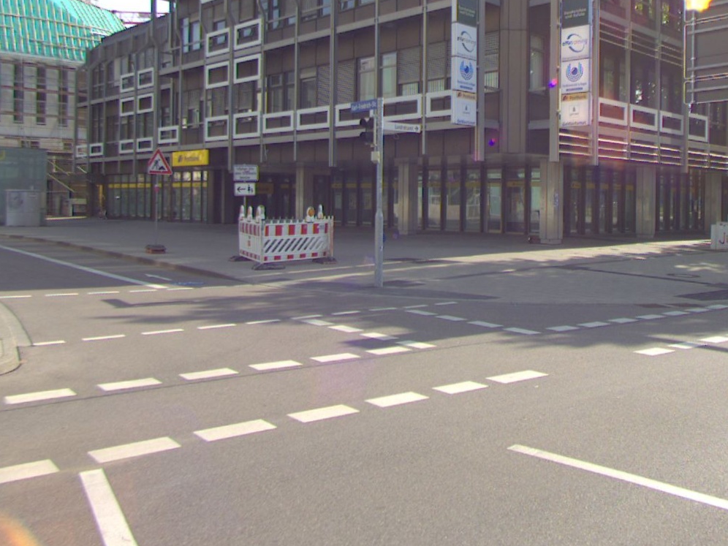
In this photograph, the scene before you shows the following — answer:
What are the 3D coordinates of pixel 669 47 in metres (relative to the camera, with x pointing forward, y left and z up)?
(29.66, -13.16, 9.28)

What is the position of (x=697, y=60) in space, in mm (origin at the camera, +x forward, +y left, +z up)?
(15586, -7576, 4619)

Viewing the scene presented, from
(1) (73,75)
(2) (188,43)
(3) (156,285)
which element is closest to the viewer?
(3) (156,285)

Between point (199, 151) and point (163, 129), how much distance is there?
428 cm

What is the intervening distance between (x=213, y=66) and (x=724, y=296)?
2940 cm

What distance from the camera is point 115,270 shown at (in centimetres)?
1787

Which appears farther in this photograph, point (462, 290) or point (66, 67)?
point (66, 67)

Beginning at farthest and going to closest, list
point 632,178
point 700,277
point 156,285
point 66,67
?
point 66,67 > point 632,178 > point 700,277 > point 156,285

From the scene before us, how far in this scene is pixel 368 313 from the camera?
35.1ft

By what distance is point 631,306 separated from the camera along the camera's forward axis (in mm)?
11776

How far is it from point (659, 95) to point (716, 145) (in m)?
5.82

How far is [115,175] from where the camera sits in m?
54.0

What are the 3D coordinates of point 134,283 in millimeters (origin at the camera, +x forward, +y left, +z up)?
(14901, 4509, -180)

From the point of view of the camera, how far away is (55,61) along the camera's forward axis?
6244 centimetres

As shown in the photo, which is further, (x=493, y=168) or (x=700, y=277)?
(x=493, y=168)

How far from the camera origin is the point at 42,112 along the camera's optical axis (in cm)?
6269

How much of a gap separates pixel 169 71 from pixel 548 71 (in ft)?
72.4

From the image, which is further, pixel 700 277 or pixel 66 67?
pixel 66 67

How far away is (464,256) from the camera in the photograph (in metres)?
19.9

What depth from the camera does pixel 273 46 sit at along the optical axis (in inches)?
1241

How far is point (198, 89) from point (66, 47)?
3237 cm

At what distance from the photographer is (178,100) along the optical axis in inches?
1476

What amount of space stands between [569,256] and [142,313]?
1322 cm
